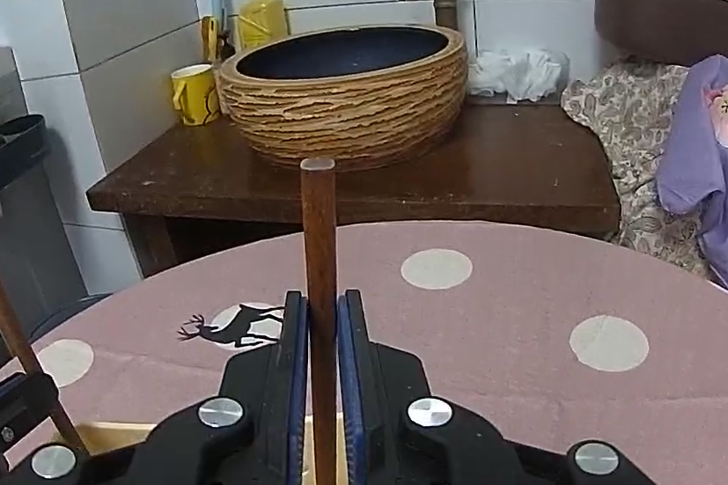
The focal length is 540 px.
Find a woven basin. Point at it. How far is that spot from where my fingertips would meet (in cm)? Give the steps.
Where the fingertips would meet: pixel (326, 320), depth ≈ 12.9 cm
Woven basin: pixel (356, 96), depth ≈ 67.2 cm
Ahead = object depth - fingertip depth = 67.2 - 12.9 = 54.3 cm
Right of the fingertips ≈ 4.2 cm
Down from the fingertips ≈ -12.9 cm
Straight-line distance = √(ahead² + right² + down²) = √(54.3² + 4.2² + (-12.9)²) = 56.0 cm
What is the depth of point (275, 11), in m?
1.05
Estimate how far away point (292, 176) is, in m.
0.77
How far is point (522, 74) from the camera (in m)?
0.92
